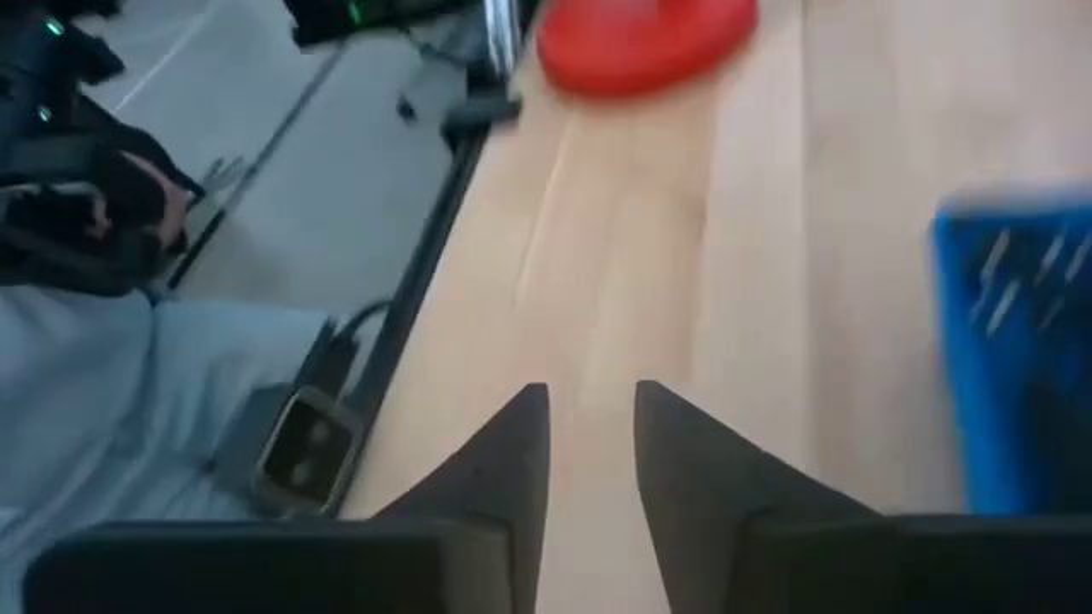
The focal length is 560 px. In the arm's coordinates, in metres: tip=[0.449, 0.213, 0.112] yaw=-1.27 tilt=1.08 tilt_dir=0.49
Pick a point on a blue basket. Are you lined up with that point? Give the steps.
Blue basket: pixel (1029, 309)
Going straight down, the gripper lands at: (679, 560)
Offset right in the image ~ 0.120 m
Offset up in the image ~ 0.052 m
Image right, in the arm's axes = (cos(yaw), sin(yaw)) = (cos(-1.27), sin(-1.27)) = (0.296, -0.955)
Image up, in the arm's axes = (-sin(yaw), cos(yaw)) = (0.955, 0.296)
Move = offset right * image right + offset up * image up = 0.120 * (0.296, -0.955) + 0.052 * (0.955, 0.296) = (0.085, -0.099) m
Goal = tip + move = (0.449, 0.213) + (0.085, -0.099) = (0.534, 0.114) m
Distance to move = sqrt(0.085**2 + (-0.099)**2) = 0.130 m
Lined up (within 0.02 m)? 0.130 >= 0.02, so no
